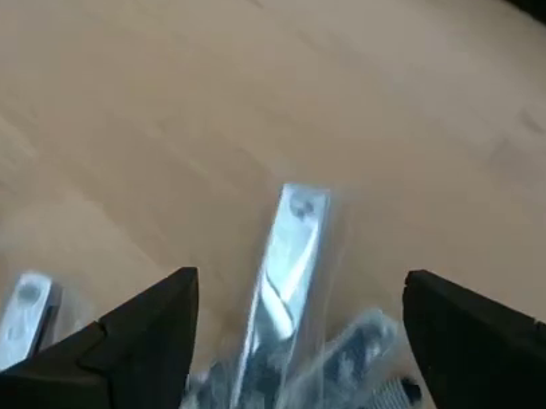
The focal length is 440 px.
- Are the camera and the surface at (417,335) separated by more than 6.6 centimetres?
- Yes.
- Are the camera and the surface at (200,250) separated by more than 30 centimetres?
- No.
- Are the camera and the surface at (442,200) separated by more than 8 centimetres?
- Yes.
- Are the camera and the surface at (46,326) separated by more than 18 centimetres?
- No.
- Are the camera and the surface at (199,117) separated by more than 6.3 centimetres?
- Yes.
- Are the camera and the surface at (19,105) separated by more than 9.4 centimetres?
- Yes.
